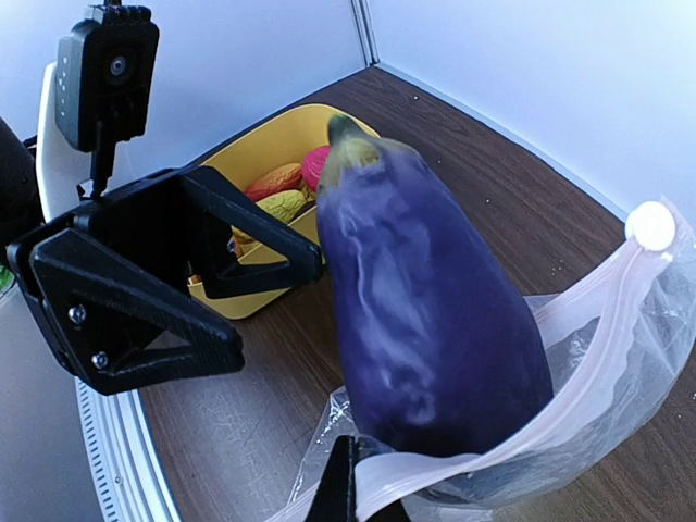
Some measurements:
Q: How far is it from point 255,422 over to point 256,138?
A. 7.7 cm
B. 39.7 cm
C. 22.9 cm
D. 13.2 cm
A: B
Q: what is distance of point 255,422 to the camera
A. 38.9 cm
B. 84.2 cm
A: A
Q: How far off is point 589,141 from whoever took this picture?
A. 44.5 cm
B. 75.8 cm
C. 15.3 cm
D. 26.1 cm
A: A
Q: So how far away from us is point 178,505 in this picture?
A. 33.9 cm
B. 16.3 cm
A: A
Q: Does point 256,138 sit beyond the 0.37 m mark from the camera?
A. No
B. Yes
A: B
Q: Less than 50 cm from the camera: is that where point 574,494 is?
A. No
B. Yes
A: B
